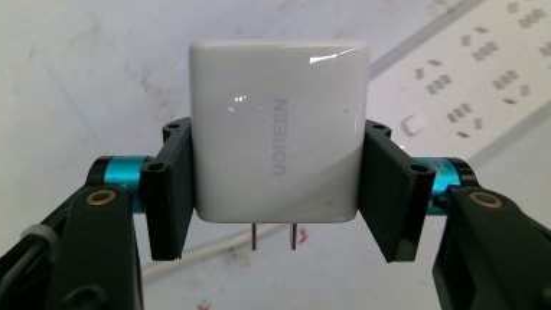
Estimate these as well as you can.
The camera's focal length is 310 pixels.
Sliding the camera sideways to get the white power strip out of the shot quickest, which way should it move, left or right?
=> left
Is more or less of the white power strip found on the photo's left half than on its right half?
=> less
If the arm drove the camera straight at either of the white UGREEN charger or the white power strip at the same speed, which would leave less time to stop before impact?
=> the white UGREEN charger
